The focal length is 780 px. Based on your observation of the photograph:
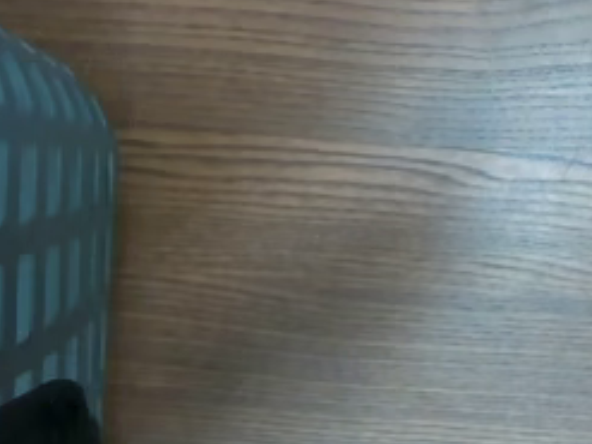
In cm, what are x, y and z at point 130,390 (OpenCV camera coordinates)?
(-7.7, 8.1, 41.6)

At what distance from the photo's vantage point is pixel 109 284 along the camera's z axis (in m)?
0.402

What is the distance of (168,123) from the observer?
1.320 feet

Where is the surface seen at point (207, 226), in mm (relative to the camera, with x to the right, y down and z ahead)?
(-41, 2, 404)

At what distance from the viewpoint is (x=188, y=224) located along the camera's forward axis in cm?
40.5

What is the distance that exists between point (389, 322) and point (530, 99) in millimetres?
133

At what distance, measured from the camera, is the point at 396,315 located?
395mm

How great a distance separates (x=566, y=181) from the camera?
37.7 cm

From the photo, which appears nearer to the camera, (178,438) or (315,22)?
(315,22)

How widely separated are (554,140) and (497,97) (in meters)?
0.037

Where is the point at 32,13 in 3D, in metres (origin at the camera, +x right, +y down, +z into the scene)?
(-0.125, -0.102, 0.407)

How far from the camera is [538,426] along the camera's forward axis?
15.32 inches

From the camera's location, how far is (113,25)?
15.84 inches

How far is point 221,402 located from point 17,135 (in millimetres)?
197

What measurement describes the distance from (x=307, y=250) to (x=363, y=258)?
27 mm

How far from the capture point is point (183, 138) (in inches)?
15.83

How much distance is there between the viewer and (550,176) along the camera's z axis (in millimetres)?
378

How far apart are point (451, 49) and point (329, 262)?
0.123 meters

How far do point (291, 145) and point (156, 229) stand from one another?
0.252 ft
